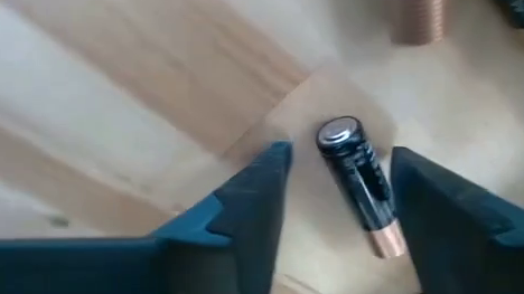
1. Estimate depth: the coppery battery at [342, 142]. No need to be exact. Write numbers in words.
ninety-five millimetres
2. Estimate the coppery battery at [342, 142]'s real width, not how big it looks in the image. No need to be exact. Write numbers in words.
twelve millimetres
